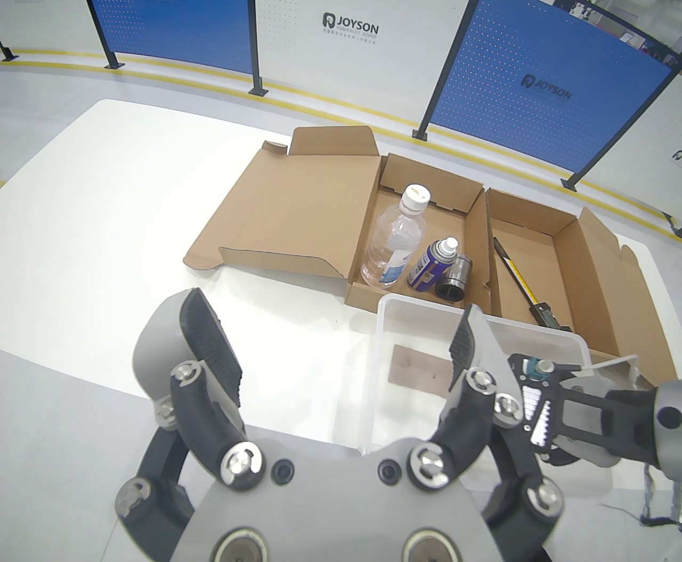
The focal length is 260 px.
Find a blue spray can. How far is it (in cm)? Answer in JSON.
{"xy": [439, 256], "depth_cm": 36.5}
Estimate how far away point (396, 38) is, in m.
1.70
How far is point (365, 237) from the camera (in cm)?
47.8
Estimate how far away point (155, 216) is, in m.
0.45
